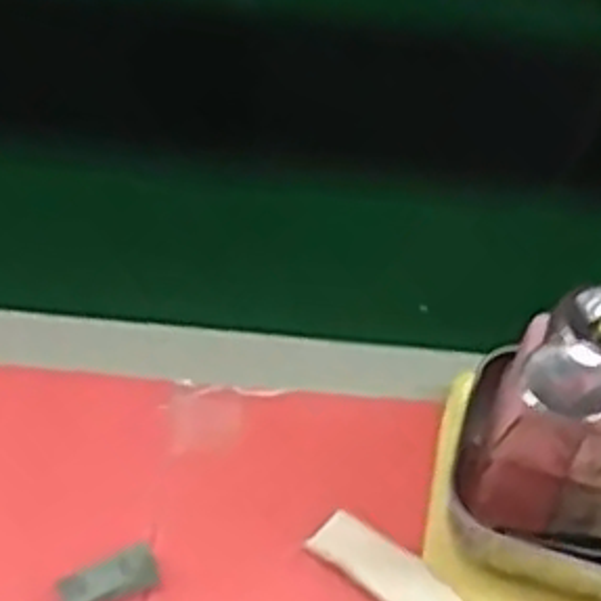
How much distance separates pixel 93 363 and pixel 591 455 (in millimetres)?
247

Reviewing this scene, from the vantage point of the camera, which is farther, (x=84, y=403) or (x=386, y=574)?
(x=84, y=403)

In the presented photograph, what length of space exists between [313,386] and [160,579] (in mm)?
133

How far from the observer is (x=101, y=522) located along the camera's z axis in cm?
51.1

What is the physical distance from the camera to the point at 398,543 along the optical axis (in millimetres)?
511

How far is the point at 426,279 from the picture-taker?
1.10 meters

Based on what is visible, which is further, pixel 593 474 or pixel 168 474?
pixel 168 474

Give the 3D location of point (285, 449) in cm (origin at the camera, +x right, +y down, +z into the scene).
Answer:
(-0.7, 6.9, 53.8)

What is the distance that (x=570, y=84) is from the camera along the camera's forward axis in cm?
101.9

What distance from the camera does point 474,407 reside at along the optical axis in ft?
1.68

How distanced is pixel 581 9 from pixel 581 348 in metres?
0.63

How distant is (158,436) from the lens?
540 millimetres

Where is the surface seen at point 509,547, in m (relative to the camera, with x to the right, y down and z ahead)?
(0.088, 0.104, 0.485)

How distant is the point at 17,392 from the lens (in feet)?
1.82

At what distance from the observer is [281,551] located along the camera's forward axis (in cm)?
50.4

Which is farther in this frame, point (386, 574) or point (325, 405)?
point (325, 405)

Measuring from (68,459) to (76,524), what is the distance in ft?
0.11

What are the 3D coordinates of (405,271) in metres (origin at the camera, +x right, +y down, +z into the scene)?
(0.099, -0.027, 1.103)

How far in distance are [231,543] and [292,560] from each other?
2.8 centimetres

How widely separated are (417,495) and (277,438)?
0.07m

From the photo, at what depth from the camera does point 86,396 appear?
21.84 inches
